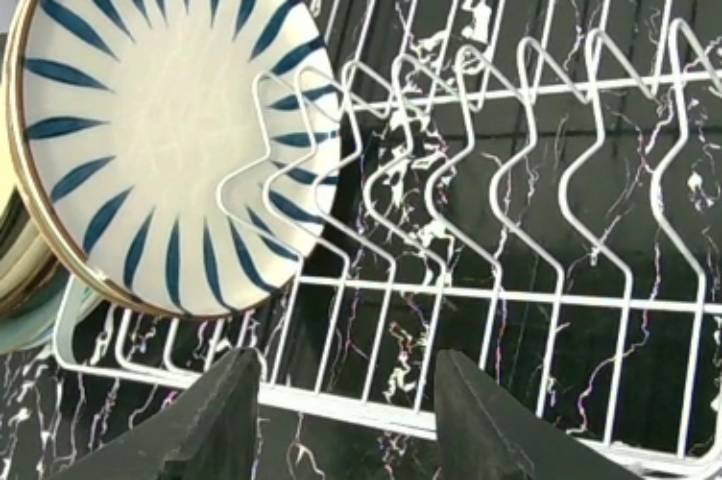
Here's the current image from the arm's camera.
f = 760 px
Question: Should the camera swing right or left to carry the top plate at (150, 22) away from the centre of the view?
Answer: right

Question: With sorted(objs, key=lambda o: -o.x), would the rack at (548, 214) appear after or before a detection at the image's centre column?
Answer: before

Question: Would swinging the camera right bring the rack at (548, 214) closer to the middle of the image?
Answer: yes

